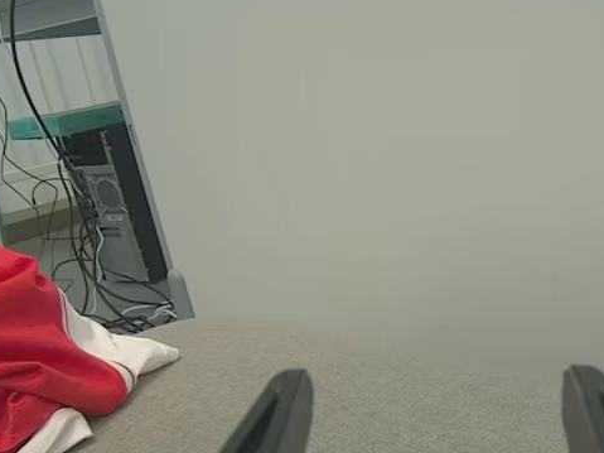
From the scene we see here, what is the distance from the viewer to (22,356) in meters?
0.422

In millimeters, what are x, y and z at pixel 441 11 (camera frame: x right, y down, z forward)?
(149, -226, 685)

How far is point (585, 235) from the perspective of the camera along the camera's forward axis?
0.625 m

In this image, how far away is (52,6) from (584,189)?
97.8 cm

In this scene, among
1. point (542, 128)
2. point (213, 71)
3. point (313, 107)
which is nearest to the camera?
point (542, 128)

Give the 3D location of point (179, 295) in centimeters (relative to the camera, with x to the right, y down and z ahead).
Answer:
(-23.0, 13.6, 125.3)

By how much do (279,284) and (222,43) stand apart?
357 millimetres

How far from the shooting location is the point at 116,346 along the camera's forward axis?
1.666ft

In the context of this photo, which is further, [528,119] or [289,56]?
[289,56]

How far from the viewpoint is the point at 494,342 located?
74.8 cm

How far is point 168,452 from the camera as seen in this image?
1.257 ft

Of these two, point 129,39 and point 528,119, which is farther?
point 129,39

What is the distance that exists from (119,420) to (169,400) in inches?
1.40

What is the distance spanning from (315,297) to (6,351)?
1.949 ft

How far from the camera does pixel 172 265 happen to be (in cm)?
123.6

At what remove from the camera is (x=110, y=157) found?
5.328ft

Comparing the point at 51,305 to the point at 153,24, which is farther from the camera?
the point at 153,24

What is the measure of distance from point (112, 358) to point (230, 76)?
1.840 ft

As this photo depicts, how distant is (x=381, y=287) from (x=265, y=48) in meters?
0.348

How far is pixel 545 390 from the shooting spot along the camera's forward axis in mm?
391

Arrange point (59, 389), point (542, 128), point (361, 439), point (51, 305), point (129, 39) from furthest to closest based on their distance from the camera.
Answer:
point (129, 39)
point (542, 128)
point (51, 305)
point (59, 389)
point (361, 439)

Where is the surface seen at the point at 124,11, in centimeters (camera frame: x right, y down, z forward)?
(-26.1, -31.9, 107.7)

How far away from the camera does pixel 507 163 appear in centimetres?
67.1
